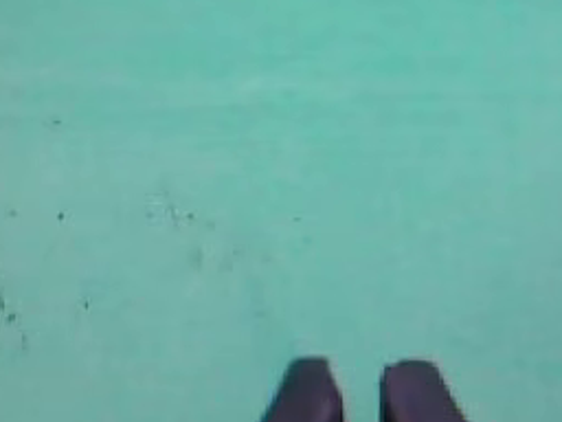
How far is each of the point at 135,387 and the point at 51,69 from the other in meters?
0.168

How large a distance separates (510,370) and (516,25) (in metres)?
0.165

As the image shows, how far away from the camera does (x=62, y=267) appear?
0.339m

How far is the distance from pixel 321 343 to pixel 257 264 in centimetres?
3.8

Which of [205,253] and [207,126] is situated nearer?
[205,253]

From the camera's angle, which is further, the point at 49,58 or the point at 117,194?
the point at 49,58

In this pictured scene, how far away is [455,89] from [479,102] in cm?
1.2

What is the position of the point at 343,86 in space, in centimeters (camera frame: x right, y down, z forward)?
(2.3, -4.5, 38.8)

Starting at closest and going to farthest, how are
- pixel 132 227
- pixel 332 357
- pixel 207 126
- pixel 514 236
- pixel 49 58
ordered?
pixel 332 357
pixel 514 236
pixel 132 227
pixel 207 126
pixel 49 58

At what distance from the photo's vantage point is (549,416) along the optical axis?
0.893 feet

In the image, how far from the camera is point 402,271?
31.6cm

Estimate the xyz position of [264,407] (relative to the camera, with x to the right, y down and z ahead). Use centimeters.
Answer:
(-0.4, 5.1, 28.7)

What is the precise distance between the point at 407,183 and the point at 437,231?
25 mm

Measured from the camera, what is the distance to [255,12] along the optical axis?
1.422 ft

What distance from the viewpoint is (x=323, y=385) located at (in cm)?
10.8

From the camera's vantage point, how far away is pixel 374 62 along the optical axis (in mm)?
396

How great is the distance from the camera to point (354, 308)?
1.011 ft

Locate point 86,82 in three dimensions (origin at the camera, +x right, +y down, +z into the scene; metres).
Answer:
(-0.073, -0.049, 0.412)

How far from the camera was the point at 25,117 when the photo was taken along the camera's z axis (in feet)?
1.314

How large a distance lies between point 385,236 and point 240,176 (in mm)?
57

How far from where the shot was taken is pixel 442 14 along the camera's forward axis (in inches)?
16.32

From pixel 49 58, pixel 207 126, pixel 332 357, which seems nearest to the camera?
pixel 332 357
